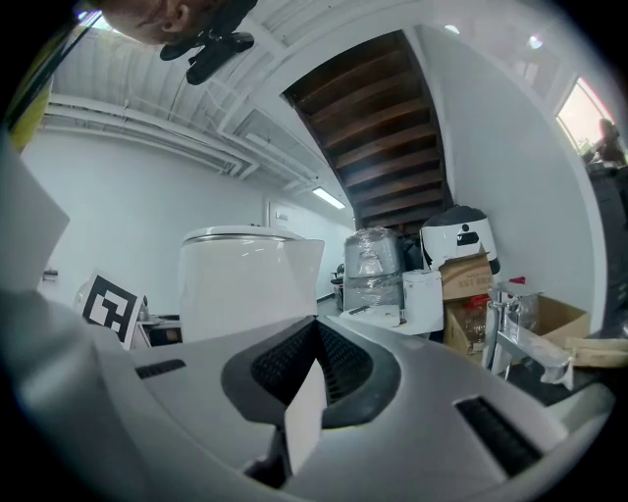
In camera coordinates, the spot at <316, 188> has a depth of 283.2 cm.
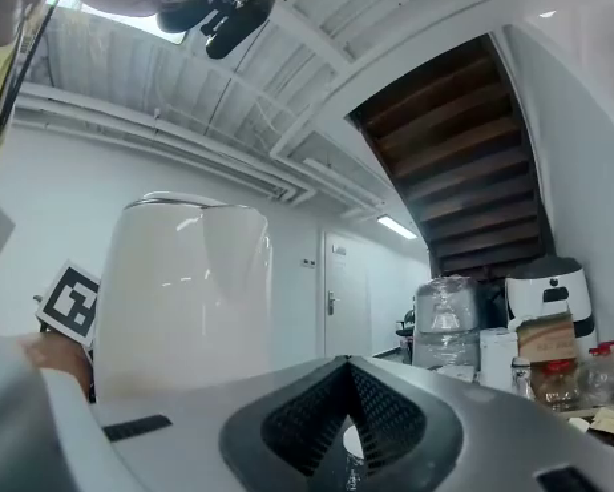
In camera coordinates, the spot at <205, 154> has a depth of 197.4 cm.
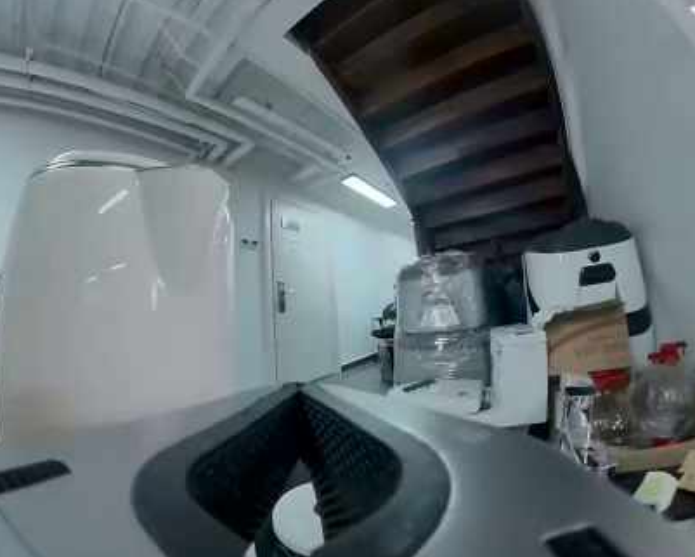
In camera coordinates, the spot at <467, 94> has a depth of 144.5 cm.
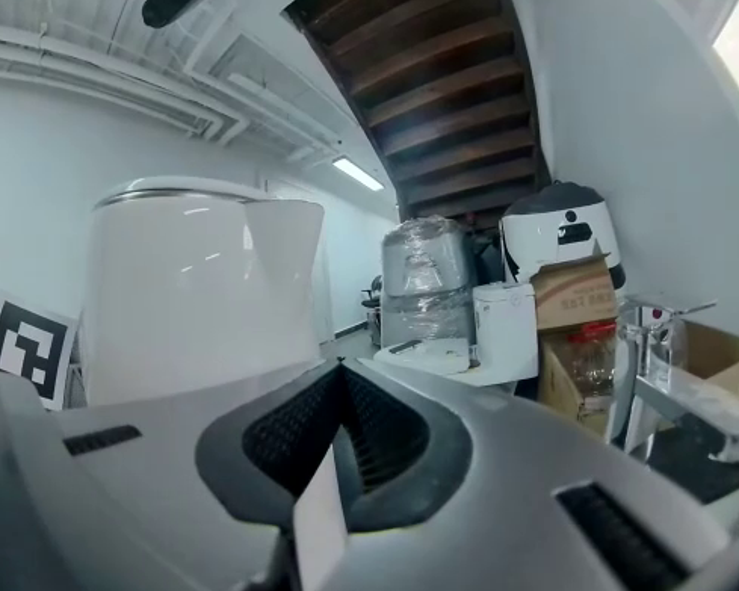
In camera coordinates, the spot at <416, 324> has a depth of 135.6 cm.
